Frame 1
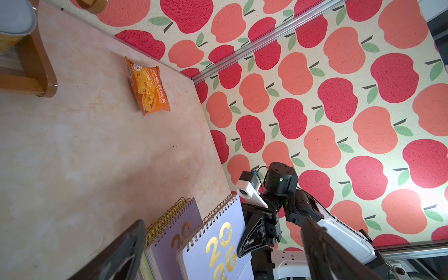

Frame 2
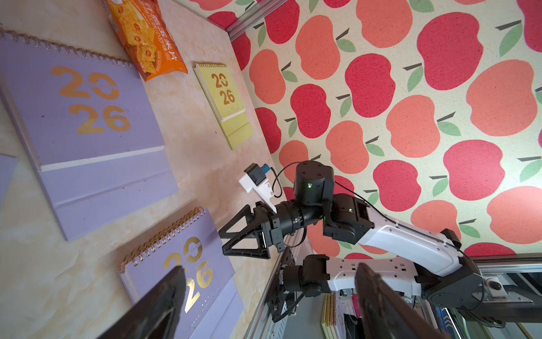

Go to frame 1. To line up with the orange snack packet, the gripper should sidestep left.
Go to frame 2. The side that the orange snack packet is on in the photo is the left.
